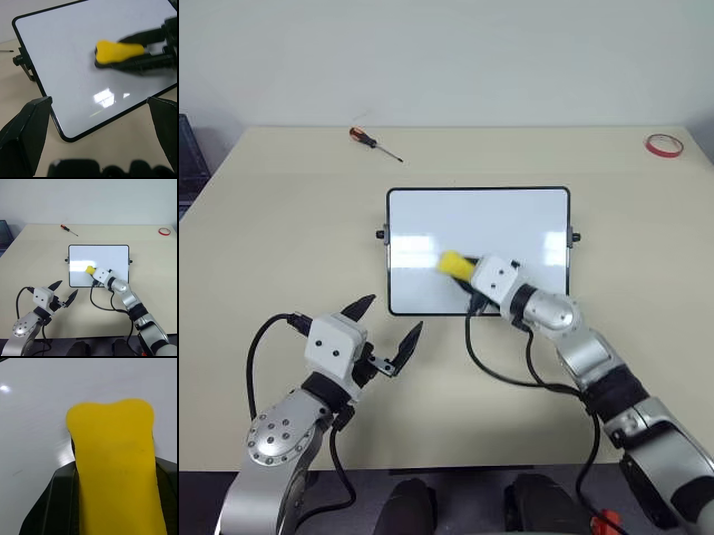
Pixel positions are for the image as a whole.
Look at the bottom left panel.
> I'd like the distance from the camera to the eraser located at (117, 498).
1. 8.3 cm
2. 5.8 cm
1
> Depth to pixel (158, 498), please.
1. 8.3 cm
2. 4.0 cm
1
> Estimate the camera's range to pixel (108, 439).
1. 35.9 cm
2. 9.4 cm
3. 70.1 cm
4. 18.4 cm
2
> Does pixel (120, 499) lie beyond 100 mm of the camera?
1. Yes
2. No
2
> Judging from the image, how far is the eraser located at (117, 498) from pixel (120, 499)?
0.1 cm
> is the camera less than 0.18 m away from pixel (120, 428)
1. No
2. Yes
2
